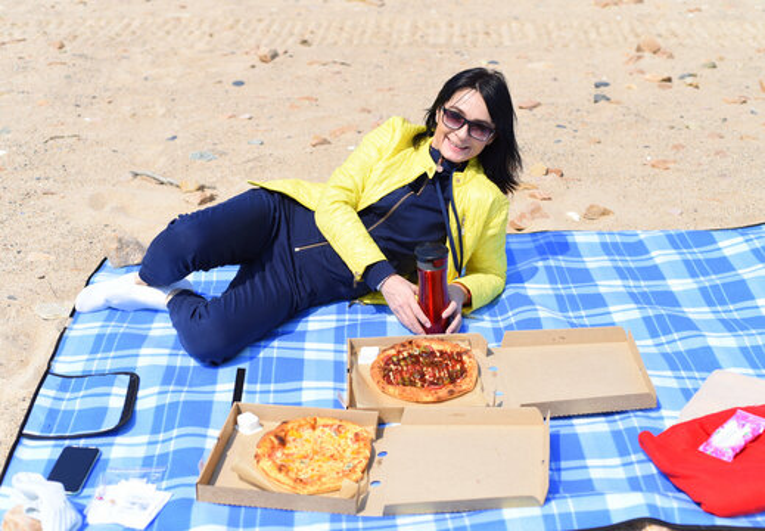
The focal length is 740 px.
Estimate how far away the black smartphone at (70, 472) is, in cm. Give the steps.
Opposite edges: (95, 447), (69, 493)
Physical size across the line of sight ≈ 19.1 cm
Size in the image = √((95 − 69)² + (493 − 447)²) = 53 px
Depth = focal length × physical size / size in the image = 740 × 19.1 / 53 = 266.7 cm
